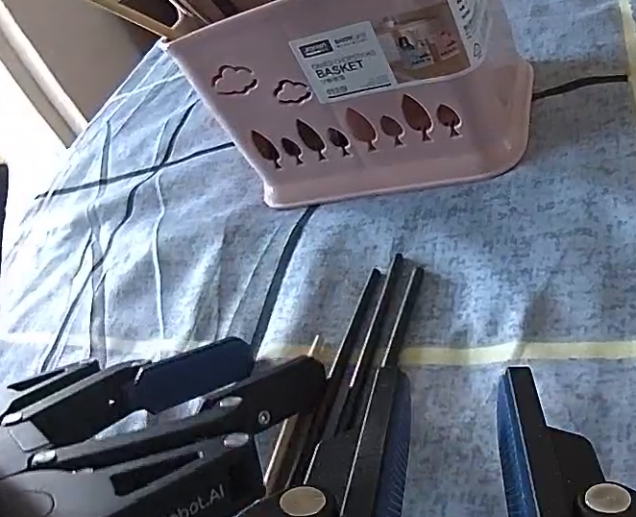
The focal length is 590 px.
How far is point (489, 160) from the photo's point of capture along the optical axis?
257 mm

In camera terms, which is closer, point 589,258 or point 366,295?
point 589,258

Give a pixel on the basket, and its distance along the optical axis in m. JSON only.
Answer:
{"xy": [386, 94], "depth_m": 0.250}

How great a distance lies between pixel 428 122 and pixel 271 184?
100mm

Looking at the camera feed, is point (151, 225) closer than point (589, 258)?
No

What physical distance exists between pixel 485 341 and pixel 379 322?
0.05 m

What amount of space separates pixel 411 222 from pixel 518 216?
49mm

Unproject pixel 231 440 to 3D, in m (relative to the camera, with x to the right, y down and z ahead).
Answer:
(-0.027, 0.052, 0.165)

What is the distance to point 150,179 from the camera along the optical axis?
42.9 cm

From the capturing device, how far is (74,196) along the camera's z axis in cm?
49.1

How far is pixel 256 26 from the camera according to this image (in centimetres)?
24.0

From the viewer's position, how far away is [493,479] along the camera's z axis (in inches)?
6.59

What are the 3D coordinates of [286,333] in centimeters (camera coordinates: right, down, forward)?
(-1.4, 3.2, 25.4)

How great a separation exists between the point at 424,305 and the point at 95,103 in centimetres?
152.6

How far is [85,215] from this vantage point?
44.7 centimetres

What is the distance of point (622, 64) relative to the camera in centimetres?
26.3

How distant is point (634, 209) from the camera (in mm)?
201

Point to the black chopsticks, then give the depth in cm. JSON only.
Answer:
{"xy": [378, 316], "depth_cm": 23.3}

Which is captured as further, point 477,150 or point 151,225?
point 151,225
